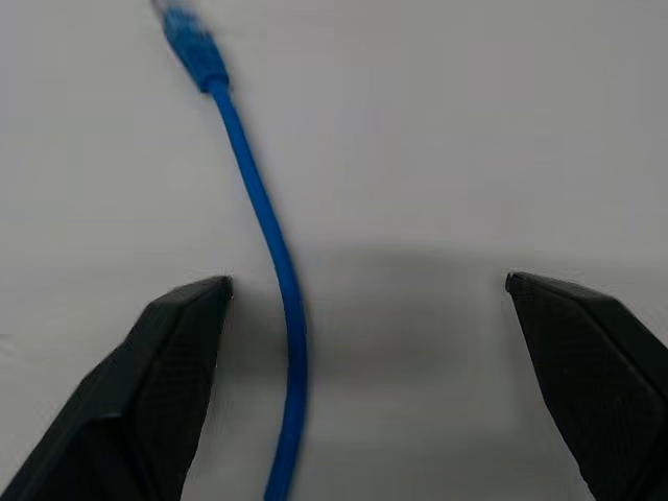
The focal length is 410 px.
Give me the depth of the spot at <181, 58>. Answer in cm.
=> 11.6 centimetres
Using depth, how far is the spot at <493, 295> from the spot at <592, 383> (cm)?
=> 3.7 centimetres
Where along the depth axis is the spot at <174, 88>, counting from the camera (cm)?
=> 12.0 centimetres
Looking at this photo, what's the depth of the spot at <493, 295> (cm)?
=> 10.4 centimetres
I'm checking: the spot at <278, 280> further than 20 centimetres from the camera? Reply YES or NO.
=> NO
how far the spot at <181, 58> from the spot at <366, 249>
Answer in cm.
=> 7.6 centimetres
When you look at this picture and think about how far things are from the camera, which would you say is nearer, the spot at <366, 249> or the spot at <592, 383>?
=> the spot at <592, 383>
